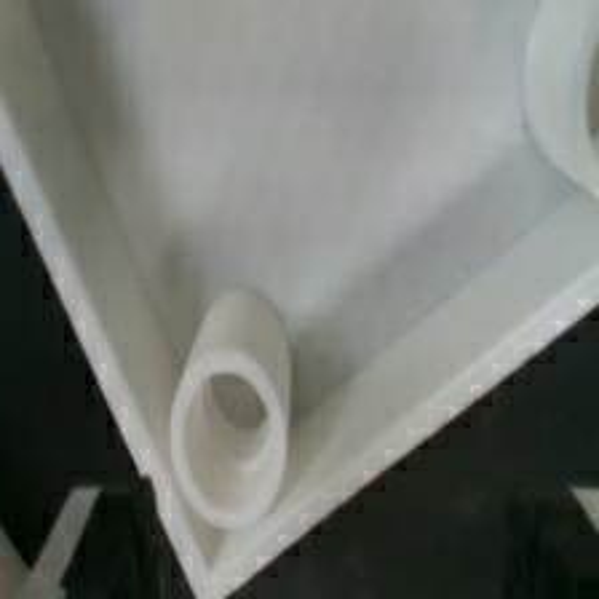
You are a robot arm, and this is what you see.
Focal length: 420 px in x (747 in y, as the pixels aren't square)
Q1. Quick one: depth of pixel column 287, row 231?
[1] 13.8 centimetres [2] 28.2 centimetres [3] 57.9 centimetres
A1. [1] 13.8 centimetres

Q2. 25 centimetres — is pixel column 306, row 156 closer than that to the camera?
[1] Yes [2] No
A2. [1] Yes

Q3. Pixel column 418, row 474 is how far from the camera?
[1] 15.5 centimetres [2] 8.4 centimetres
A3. [1] 15.5 centimetres

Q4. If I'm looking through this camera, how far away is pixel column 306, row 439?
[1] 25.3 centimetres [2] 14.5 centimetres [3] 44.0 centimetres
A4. [2] 14.5 centimetres

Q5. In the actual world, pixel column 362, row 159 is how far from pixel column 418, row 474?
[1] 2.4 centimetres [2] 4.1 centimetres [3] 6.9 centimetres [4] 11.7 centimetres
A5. [3] 6.9 centimetres

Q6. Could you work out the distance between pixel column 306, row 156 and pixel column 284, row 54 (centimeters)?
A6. 1.8 centimetres.

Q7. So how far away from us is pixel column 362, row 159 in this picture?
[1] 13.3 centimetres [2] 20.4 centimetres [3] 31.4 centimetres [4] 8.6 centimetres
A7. [1] 13.3 centimetres

